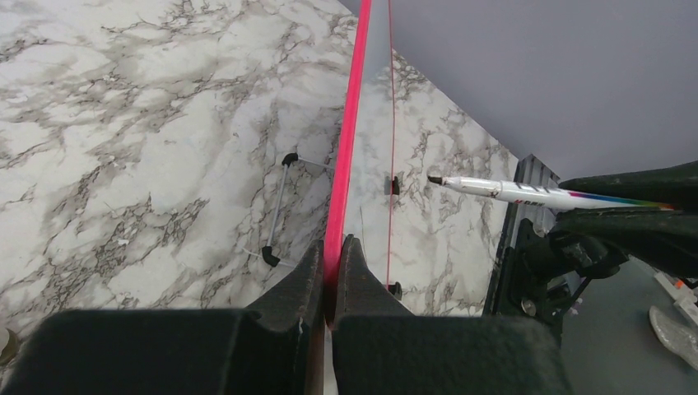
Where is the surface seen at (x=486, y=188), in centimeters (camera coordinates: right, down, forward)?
(6.5, -0.6, 17.1)

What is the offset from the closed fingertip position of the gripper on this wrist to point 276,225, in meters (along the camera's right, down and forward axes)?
(-0.082, 0.010, 0.267)

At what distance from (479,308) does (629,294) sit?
44.5 cm

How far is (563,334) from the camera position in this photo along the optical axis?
566mm

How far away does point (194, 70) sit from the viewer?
47.0 cm

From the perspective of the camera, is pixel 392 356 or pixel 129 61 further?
pixel 129 61

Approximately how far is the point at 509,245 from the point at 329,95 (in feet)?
1.297

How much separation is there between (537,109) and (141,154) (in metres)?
0.729

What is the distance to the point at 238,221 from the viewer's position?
0.396 metres

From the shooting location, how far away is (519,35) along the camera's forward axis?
2.210 feet

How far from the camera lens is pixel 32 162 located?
1.068 feet

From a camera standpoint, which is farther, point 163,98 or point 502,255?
point 502,255

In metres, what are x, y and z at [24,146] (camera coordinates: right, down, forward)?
(-0.306, -0.051, 0.329)

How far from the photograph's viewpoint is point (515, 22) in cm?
66.4

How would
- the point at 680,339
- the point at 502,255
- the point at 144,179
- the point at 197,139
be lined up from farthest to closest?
the point at 680,339, the point at 502,255, the point at 197,139, the point at 144,179

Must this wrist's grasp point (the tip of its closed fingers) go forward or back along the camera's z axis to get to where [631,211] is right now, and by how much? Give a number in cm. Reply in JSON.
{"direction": "forward", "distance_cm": 2.1}

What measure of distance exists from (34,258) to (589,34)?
0.835 meters

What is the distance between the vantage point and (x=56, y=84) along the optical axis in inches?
14.63

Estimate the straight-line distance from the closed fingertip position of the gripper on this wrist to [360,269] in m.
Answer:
0.044

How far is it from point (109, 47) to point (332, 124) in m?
0.299

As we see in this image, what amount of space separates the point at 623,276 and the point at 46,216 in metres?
0.968

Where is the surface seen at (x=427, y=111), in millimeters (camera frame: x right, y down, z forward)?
(148, -178, 703)

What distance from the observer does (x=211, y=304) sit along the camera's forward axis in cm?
34.1

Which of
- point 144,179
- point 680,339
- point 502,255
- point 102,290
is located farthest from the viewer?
point 680,339

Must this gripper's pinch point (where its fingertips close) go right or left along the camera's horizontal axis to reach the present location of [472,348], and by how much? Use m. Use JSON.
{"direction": "right", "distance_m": 0.018}

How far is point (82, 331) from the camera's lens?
0.033 metres

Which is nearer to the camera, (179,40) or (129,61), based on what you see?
(129,61)
